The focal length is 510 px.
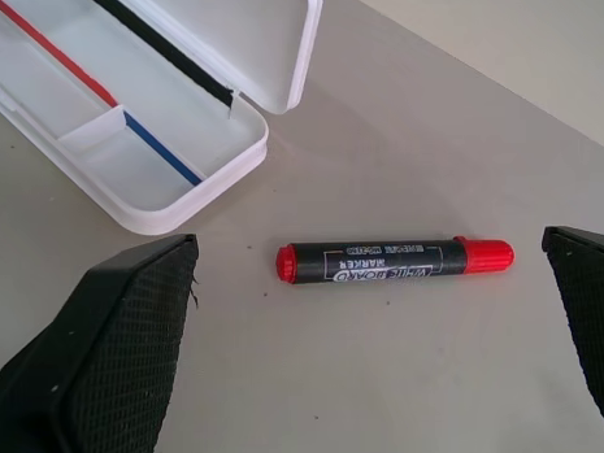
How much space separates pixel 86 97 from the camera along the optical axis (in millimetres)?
264

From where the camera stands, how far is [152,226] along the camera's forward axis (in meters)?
0.232

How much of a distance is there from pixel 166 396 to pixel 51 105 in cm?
21.5

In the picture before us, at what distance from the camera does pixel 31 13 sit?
28.7cm

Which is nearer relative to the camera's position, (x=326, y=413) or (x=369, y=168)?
(x=326, y=413)

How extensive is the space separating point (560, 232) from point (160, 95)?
0.233 m

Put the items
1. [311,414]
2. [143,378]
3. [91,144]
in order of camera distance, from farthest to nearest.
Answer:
[91,144] > [311,414] > [143,378]

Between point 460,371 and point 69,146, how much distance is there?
210 millimetres

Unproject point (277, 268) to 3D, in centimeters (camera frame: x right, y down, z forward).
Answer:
(-1.1, 1.9, 24.1)

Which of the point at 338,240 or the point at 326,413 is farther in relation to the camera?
the point at 338,240

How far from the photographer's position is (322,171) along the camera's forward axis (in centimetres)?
28.0

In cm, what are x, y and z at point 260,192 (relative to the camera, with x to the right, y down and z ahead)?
(-2.1, -1.7, 26.3)

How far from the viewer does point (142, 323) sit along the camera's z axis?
76mm

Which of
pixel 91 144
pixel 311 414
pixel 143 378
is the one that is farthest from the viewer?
pixel 91 144

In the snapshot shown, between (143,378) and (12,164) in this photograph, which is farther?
(12,164)

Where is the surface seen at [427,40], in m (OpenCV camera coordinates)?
(0.094, -0.139, 0.370)

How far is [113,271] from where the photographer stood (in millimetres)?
77

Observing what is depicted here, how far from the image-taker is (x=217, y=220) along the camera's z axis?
0.249 meters

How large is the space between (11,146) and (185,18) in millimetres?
109

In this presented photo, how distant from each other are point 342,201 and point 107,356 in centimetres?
21.3

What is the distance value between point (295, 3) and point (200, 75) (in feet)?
0.266

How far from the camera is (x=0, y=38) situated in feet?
0.887

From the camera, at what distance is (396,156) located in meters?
0.299
